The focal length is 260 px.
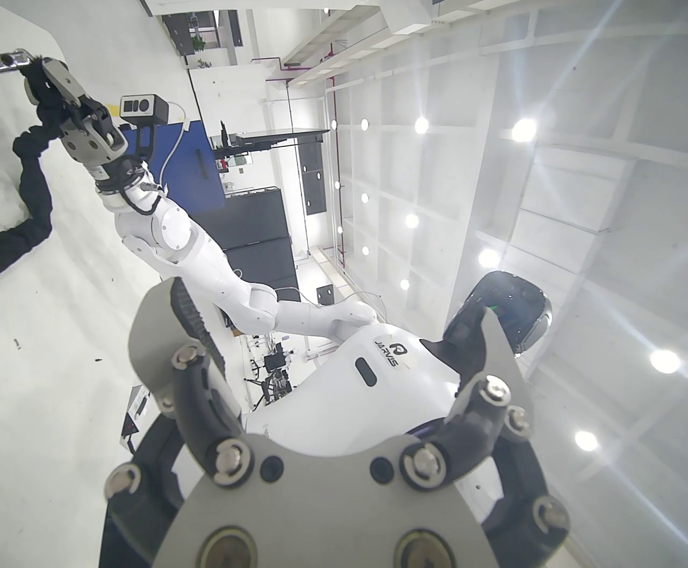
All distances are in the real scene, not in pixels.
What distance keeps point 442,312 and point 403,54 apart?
470.6cm

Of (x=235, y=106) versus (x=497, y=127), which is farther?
(x=235, y=106)

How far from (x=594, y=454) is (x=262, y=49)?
9.25 metres

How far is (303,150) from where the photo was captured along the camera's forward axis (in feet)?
21.08

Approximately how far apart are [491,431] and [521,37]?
4398 mm

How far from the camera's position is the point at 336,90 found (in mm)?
6066

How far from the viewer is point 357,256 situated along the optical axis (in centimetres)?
748.1

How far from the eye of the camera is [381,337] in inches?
21.59

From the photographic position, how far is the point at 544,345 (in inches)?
134.41

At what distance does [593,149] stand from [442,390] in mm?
3514

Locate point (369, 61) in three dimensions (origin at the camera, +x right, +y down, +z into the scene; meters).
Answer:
(0.794, -4.451, 4.829)

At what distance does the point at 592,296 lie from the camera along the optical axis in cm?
281.6

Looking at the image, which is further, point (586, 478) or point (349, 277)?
point (349, 277)

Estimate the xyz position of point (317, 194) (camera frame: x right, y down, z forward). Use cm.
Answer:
(-30.5, -255.8, 703.7)

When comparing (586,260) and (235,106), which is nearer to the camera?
(586,260)

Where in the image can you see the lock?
(35, 189)

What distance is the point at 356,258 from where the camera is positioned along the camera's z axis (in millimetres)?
7516

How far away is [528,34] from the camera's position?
2.50 m
